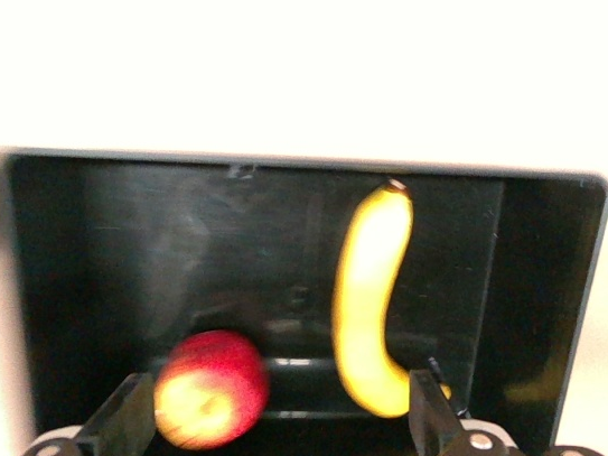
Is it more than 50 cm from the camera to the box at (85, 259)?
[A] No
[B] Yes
A
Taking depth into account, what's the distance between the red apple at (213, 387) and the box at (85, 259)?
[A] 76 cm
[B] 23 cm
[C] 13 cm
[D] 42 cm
C
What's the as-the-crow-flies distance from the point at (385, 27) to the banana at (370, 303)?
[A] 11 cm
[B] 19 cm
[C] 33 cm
B
